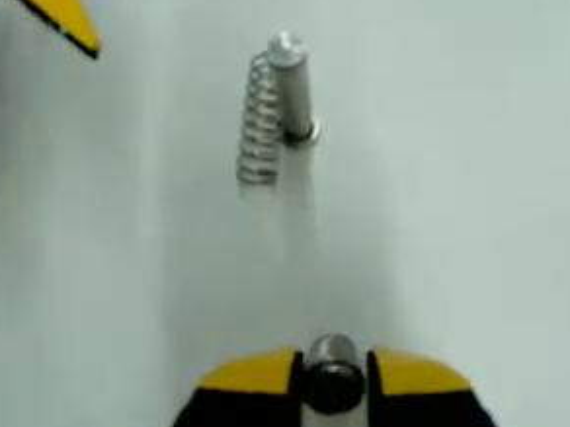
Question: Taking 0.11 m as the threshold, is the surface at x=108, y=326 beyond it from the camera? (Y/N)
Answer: Y

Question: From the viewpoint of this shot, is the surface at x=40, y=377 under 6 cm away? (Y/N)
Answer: N

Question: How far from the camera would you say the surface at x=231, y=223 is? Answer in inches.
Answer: about 6.2 in

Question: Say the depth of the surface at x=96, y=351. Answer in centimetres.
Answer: about 15.2 cm

